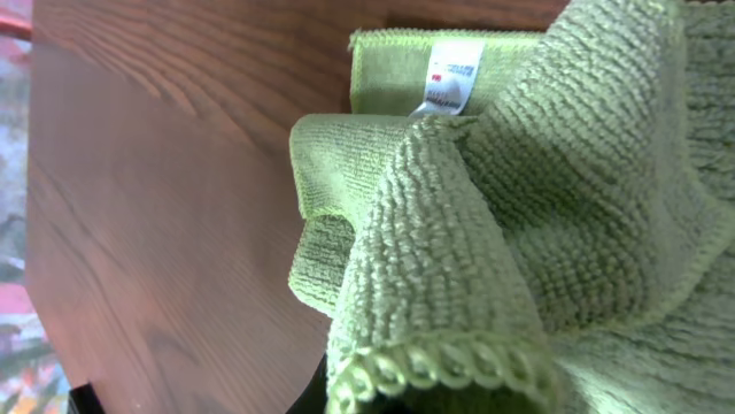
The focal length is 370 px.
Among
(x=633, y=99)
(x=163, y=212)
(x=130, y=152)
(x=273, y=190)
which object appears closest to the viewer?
(x=633, y=99)

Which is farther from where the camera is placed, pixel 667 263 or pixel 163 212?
pixel 163 212

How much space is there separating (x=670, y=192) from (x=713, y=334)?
0.036m

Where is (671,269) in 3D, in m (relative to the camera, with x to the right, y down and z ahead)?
(0.073, 0.015, 0.088)

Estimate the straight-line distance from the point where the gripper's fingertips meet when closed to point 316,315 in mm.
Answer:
118

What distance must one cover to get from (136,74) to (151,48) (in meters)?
0.036

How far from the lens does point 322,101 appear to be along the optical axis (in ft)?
0.646

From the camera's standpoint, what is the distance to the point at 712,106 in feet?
0.316

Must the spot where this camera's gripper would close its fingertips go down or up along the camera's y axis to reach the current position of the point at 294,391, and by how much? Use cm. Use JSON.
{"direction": "down", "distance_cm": 7.6}

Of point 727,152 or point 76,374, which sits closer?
point 727,152

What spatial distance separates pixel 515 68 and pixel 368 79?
0.217 ft

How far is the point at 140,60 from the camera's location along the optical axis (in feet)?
1.088

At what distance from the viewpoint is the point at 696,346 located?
0.089 m

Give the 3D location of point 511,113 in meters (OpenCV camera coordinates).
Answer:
(0.038, -0.024, 0.095)

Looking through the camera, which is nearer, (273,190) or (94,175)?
(273,190)

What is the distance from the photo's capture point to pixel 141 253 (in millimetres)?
348

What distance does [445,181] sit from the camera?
0.273 feet

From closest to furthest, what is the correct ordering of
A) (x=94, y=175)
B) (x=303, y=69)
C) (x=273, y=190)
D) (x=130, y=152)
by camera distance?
(x=303, y=69)
(x=273, y=190)
(x=130, y=152)
(x=94, y=175)

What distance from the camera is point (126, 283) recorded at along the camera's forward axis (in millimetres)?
376

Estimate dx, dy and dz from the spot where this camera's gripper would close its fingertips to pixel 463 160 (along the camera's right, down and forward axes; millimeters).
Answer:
(26, -47, 2)

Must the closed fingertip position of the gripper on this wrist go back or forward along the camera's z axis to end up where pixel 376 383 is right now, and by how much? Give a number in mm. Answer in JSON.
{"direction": "back", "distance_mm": 41}

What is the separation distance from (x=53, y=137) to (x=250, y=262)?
47.2cm

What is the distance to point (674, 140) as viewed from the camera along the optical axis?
9.2 cm

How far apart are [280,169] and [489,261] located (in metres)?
0.172

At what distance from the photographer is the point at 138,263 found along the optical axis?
0.355 meters

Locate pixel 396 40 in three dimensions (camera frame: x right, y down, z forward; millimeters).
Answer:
(14, -71, 161)
